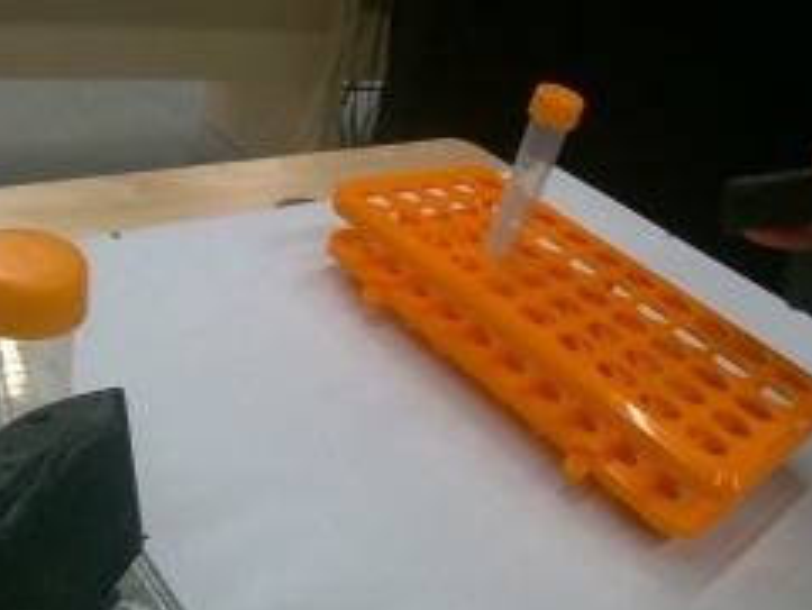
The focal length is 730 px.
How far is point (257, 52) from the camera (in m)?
1.657
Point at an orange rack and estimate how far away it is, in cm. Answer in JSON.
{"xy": [672, 409], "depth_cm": 29.7}
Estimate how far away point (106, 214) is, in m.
0.435
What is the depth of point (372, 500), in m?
0.283
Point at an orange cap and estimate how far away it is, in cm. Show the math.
Position in the image: (21, 271)
Edge pixels: (21, 230), (21, 338)
Size in the image = 338 - 230 = 108 px
Physical size ≈ 1.9 cm
Distance = focal length · physical size / size in the image = 730 · 1.9 / 108 = 12.8 cm
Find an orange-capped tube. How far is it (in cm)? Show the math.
Position in the image: (554, 109)
Edge pixels: (486, 254), (564, 89)
Size in the image = √((564 - 486)² + (254 - 89)²) = 183 px
Physical size ≈ 8.0 cm
Distance = focal length · physical size / size in the image = 730 · 8.0 / 183 = 31.9 cm
